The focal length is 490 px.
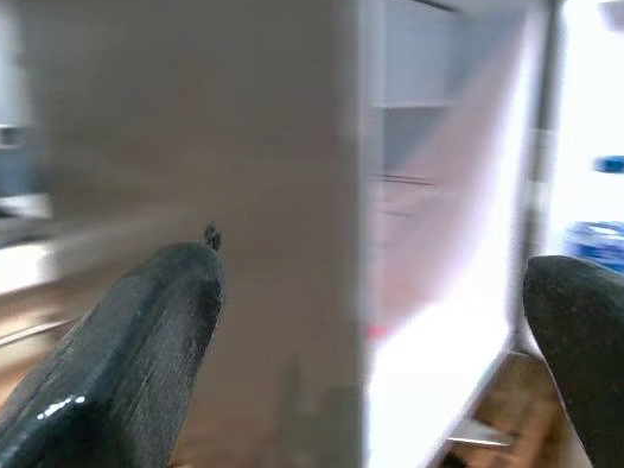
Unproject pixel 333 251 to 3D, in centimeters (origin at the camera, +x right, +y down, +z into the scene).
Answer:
(1.3, 1.0, 29.1)

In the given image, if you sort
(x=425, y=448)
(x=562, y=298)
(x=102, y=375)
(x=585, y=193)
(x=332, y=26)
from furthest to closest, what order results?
(x=585, y=193) > (x=425, y=448) > (x=332, y=26) > (x=562, y=298) > (x=102, y=375)

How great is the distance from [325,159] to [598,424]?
21.5 cm

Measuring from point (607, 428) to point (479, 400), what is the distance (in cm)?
50.3

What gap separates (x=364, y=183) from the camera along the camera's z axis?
26.7cm

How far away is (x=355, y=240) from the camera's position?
27.9 centimetres

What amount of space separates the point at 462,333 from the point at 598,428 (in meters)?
0.574

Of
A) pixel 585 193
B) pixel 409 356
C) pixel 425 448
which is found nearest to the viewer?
pixel 425 448

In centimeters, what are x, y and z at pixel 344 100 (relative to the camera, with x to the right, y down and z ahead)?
(1.7, -7.1, 25.5)

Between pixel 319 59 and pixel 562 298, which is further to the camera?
pixel 319 59

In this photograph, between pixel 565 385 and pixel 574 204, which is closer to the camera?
pixel 565 385

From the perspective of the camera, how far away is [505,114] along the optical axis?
556 millimetres

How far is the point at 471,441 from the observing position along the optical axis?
0.479m

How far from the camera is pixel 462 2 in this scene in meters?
0.498

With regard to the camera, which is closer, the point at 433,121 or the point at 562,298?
the point at 562,298

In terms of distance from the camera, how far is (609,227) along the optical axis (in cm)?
47.7

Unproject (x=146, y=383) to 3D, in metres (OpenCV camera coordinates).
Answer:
(-0.022, 0.020, 0.066)

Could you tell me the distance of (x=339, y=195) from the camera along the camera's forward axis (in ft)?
0.904

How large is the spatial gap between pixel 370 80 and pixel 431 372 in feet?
1.255

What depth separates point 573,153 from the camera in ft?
1.595

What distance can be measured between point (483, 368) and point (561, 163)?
0.246 m

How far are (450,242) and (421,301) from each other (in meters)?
0.097

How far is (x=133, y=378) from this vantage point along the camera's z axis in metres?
0.063
